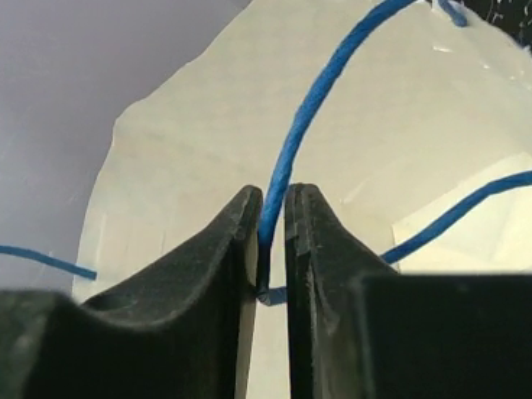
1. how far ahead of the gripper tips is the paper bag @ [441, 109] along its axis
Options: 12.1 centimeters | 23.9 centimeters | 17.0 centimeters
17.0 centimeters
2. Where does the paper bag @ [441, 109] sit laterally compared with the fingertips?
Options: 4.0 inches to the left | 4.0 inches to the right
4.0 inches to the right
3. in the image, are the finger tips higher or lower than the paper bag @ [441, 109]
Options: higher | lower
lower
